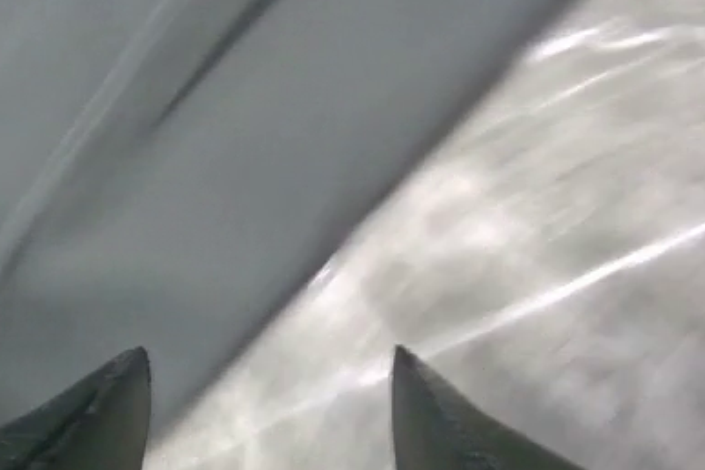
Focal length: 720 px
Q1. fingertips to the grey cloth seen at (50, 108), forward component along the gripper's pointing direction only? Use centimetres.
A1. 11.1 centimeters

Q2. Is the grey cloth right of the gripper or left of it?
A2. left

